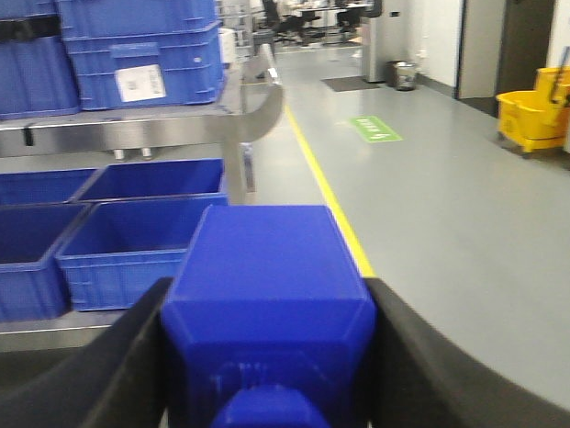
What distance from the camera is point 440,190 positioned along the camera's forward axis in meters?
2.58

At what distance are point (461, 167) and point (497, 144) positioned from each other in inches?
22.52

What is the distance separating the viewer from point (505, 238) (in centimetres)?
211.2

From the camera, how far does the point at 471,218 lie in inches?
90.08

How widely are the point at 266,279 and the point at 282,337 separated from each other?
0.02 meters

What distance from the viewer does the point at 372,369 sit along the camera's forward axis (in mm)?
101

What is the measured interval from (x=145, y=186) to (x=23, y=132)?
76.5 centimetres

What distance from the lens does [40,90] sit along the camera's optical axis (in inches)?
38.04

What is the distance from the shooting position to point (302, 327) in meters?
0.09

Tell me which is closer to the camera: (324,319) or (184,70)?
(324,319)

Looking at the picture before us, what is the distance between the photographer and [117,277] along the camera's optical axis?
1.10 metres

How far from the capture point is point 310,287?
99 mm

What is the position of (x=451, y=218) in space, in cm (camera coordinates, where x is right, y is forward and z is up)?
(82.7, 229.5, -1.9)

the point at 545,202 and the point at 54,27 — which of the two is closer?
the point at 54,27

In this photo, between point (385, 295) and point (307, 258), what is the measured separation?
0.02m

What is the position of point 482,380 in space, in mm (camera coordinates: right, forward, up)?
(31, 74, -26)

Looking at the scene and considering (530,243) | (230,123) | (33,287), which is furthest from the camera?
(530,243)

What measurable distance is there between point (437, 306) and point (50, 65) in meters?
1.45

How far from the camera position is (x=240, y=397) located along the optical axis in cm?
8.8

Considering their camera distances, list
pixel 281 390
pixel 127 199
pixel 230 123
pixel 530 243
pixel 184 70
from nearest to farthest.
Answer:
pixel 281 390 → pixel 230 123 → pixel 184 70 → pixel 127 199 → pixel 530 243

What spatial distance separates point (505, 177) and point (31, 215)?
2.47 metres

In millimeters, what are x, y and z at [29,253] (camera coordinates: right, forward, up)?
(-769, 1365, -117)

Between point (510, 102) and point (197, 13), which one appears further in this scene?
point (510, 102)
